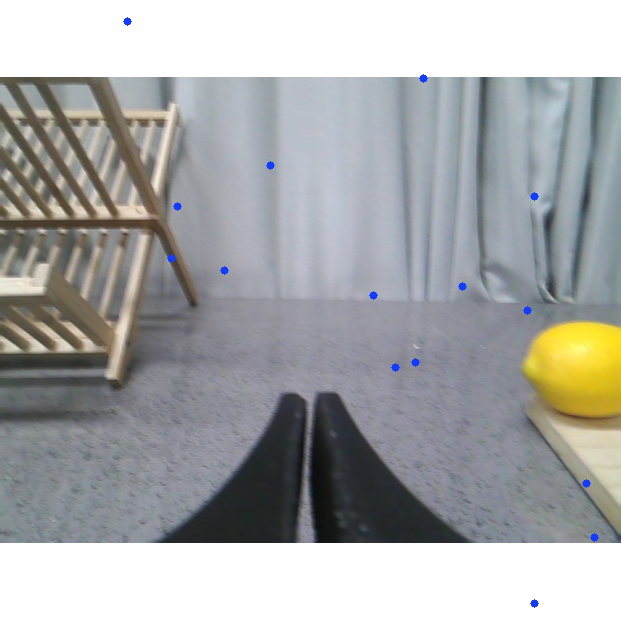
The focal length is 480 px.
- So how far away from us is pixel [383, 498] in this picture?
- 73 mm
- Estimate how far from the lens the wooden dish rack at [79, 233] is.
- 552 mm
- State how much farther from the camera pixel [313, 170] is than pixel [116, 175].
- 112 mm
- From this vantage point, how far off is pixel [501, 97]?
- 637 mm
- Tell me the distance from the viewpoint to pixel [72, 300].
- 357 mm
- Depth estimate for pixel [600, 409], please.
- 316 mm
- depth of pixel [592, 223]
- 674 mm
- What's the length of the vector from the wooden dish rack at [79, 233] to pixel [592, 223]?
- 670 mm
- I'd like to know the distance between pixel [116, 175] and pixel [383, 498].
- 611 mm
